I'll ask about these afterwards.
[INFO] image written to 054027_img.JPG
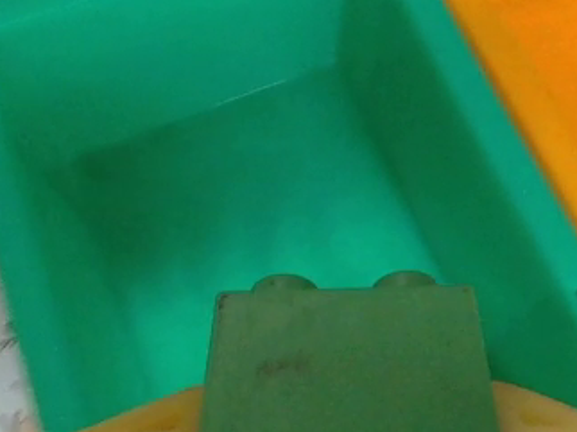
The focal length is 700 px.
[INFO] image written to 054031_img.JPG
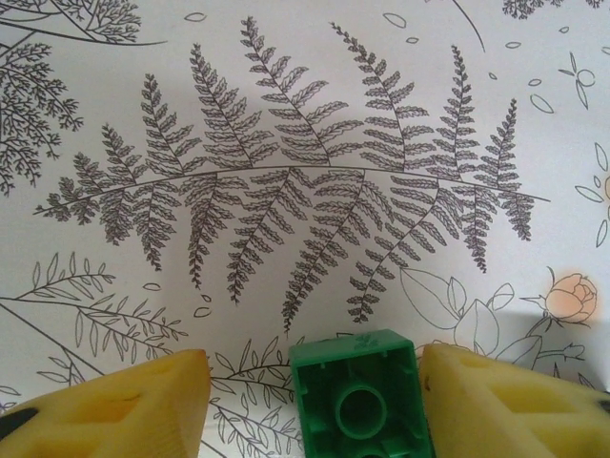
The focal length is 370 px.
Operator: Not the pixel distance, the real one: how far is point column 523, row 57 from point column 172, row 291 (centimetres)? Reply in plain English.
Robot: The Euclidean distance from point column 523, row 57 to point column 172, row 291 measures 14.5 centimeters.
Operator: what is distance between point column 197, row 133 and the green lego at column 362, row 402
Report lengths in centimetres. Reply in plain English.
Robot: In the real scene, point column 197, row 133 and the green lego at column 362, row 402 are separated by 9.3 centimeters, point to point.
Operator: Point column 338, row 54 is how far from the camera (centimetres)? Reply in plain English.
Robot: The depth of point column 338, row 54 is 12.5 centimeters.
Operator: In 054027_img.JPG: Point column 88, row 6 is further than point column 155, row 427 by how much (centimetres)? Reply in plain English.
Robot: The depth of point column 88, row 6 minus the depth of point column 155, row 427 comes out to 8.9 centimeters.
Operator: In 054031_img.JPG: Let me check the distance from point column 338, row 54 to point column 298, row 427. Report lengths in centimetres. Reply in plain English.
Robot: The distance from point column 338, row 54 to point column 298, row 427 is 12.1 centimeters.
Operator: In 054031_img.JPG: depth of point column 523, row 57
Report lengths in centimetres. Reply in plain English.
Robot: The estimated depth of point column 523, row 57 from the camera is 13.2 centimeters.
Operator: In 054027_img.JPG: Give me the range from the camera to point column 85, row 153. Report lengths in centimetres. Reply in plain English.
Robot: Point column 85, row 153 has a depth from the camera of 23.8 centimeters.
